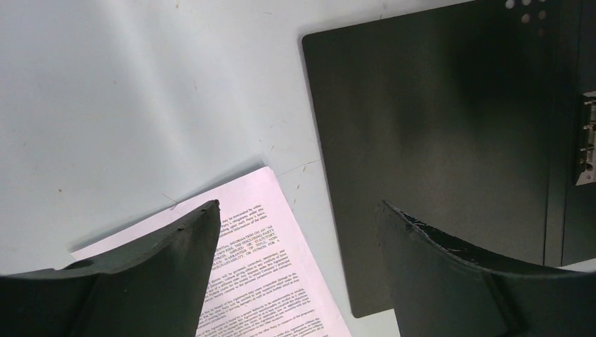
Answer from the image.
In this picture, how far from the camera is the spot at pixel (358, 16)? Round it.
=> 0.27 m
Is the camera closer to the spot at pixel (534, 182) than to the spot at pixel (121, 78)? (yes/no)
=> No
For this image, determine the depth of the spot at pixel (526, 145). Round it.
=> 0.32 m
